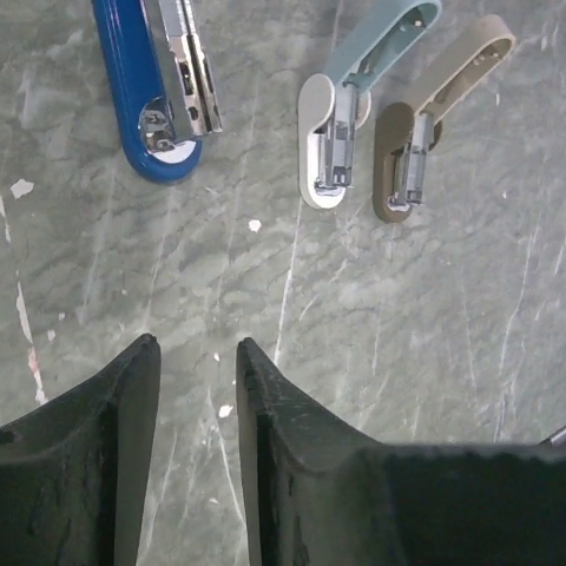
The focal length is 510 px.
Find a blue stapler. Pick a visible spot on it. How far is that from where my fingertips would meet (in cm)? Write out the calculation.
Where the fingertips would meet: pixel (195, 346), depth ≈ 14.9 cm
Blue stapler: pixel (150, 40), depth ≈ 20.0 cm
Forward = object depth − fingertip depth = 20.0 − 14.9 = 5.1 cm
Right of the fingertips ≈ -2.0 cm
Down from the fingertips ≈ -11.4 cm
Distance = √(forward² + right² + down²) = √(5.1² + (-2.0)² + (-11.4)²) = 12.6 cm
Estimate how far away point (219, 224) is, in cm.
24.8
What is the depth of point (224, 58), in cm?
24.2
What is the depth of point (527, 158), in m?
0.381
